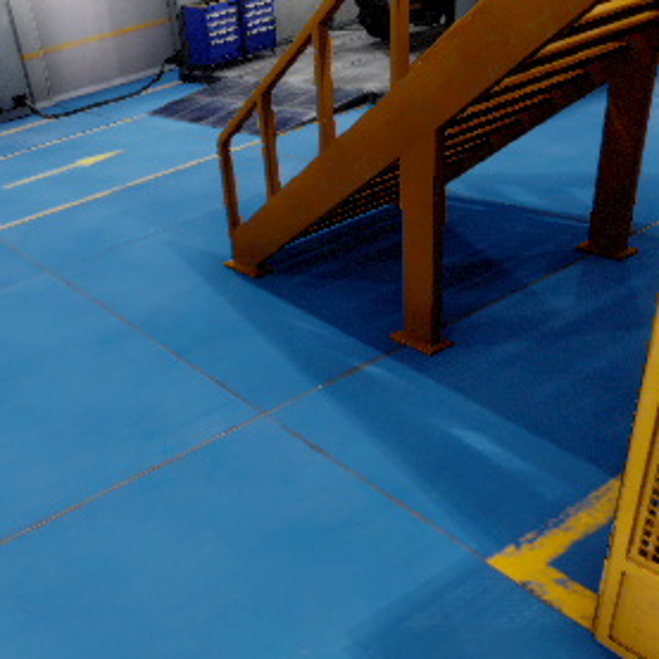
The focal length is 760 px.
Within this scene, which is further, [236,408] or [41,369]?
[41,369]

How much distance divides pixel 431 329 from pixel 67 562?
309 centimetres

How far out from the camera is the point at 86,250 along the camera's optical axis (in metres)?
8.46

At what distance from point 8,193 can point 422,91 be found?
786 cm

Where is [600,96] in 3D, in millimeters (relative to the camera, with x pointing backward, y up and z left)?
(-11699, 2980, -3432)

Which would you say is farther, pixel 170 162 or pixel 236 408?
pixel 170 162

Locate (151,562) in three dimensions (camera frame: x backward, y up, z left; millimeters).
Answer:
(-3966, -1290, 988)

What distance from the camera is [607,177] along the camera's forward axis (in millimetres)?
6897

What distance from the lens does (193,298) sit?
705cm

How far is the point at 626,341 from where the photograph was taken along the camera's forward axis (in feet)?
19.0

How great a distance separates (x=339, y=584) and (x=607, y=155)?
14.7 feet

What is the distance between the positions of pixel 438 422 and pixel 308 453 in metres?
0.86

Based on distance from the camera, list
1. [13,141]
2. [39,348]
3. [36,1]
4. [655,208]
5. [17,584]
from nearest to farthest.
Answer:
[17,584], [39,348], [655,208], [13,141], [36,1]

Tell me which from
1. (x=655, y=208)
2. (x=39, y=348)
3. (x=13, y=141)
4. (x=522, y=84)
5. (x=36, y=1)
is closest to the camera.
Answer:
(x=522, y=84)

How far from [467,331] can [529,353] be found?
524mm

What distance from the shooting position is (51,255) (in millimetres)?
8443

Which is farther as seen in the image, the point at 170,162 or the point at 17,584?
the point at 170,162

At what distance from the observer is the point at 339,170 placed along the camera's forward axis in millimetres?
5981

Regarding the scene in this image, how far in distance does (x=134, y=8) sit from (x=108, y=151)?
6811 millimetres

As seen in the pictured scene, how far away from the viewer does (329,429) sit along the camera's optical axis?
503 centimetres

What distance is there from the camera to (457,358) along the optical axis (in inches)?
226

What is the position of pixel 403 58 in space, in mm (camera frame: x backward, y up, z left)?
(-5234, 1640, -385)

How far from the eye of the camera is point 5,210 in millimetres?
10212
